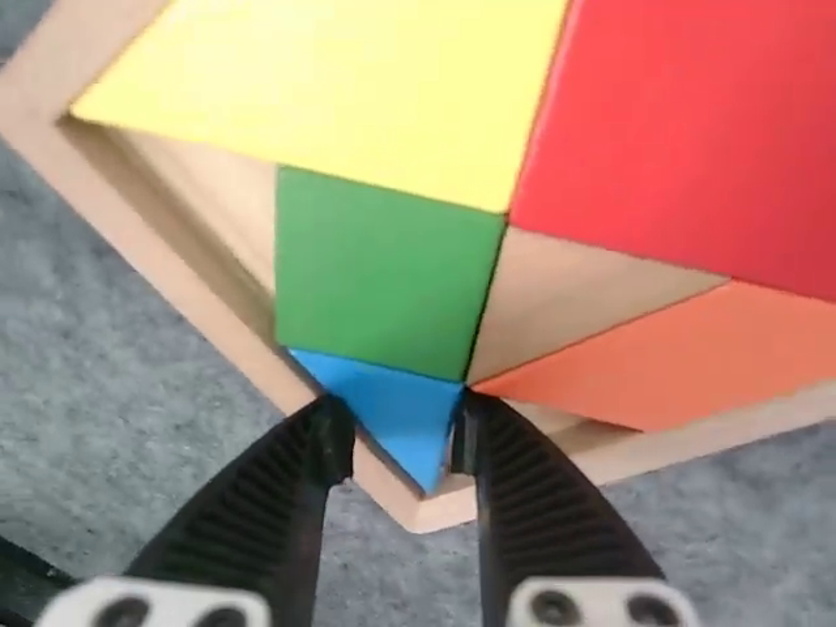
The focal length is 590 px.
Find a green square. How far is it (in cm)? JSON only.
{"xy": [384, 271], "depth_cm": 11.3}
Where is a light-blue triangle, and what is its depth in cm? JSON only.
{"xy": [405, 408], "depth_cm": 13.6}
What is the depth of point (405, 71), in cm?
9.0
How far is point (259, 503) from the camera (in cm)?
9.2
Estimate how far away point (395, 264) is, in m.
0.112
